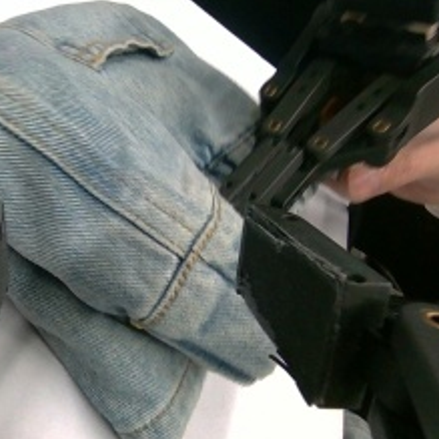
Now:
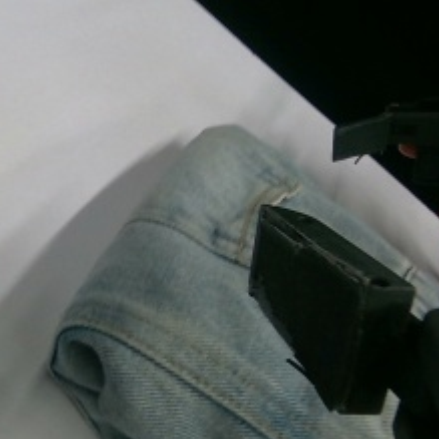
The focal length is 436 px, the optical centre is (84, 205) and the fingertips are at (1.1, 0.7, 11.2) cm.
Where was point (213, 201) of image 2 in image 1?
[74, 31]
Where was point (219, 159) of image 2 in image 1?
[94, 11]
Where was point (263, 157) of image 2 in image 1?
[144, 23]
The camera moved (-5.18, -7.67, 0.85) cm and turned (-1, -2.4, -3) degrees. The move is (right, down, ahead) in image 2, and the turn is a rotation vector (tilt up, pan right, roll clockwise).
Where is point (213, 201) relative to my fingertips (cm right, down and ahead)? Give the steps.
In image 1: (74, 31)
Lens distortion: small
Without the rotation = (74, 31) rotated by (1, 2.4, 3) degrees = (102, 22)
Shift in y = 22 - 201 = -179 px
Pixels from centre = 22 - 205 = -183 px
Depth = (focal length * move down - pixels from centre * move ahead) / shift = (436 * (-7.67) - (-183) * 0.85) / (-179) = (-3344.12 - (-155.55)) / (-179) = -3188.57 / (-179) = 17.8 cm
Right of the camera = (x - centre x) * depth / focal length = (213 - 84) * 17.8 / 436 = 5.3 cm
Down from the camera = (y - centre y) * depth / focal length = (201 - 205) * 17.8 / 436 = -0.2 cm
Offset = (right, down, depth) - fingertips = (5.3, -0.2, 17.8) - (1.1, 0.7, 11.2) = (4.2, -0.9, 6.6) cm
If I closed now, would that point be between the fingertips? no
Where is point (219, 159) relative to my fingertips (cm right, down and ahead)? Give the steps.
In image 1: (94, 11)
Lens distortion: small
Without the rotation = (94, 11) rotated by (1, 2.4, 3) degrees = (123, 3)
Shift in y = 3 - 159 = -156 px
Pixels from centre = 3 - 205 = -202 px
Depth = (focal length * move down - pixels from centre * move ahead) / shift = (436 * (-7.67) - (-202) * 0.85) / (-156) = (-3344.12 - (-171.7)) / (-156) = -3172.42 / (-156) = 20.3 cm
Right of the camera = (x - centre x) * depth / focal length = (219 - 84) * 20.3 / 436 = 6.3 cm
Down from the camera = (y - centre y) * depth / focal length = (159 - 205) * 20.3 / 436 = -2.1 cm
Offset = (right, down, depth) - fingertips = (6.3, -2.1, 20.3) - (1.1, 0.7, 11.2) = (5.2, -2.8, 9.1) cm
If I closed now, would that point be between the fingertips? no
